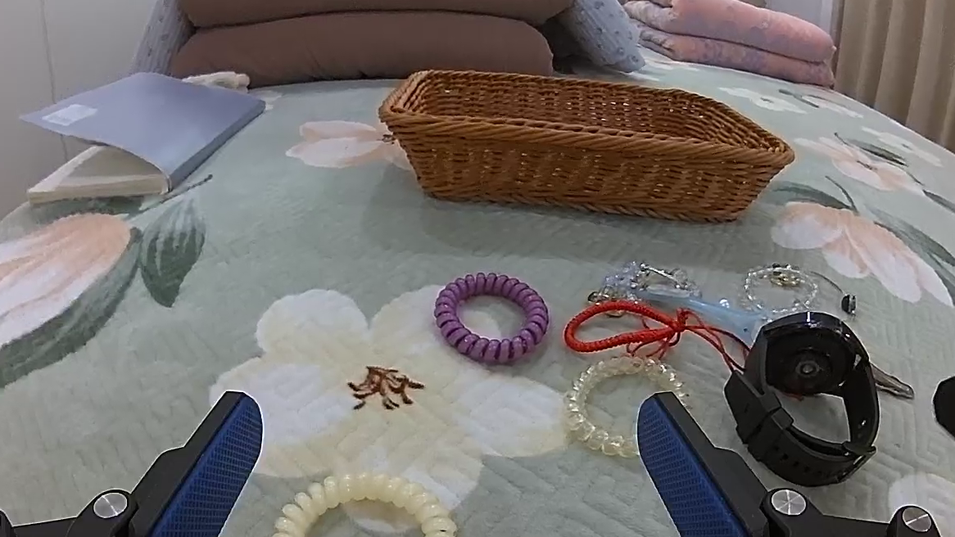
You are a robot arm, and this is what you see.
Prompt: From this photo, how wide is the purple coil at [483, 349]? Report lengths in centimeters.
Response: 5.1 centimeters.

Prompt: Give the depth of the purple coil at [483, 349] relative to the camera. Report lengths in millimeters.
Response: 214 millimeters.

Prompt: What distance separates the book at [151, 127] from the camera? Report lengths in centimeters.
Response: 40.5 centimeters.

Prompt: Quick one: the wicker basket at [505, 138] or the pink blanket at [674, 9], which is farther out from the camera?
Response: The pink blanket.

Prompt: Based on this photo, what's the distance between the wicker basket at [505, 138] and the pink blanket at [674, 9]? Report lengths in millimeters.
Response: 1230 millimeters.

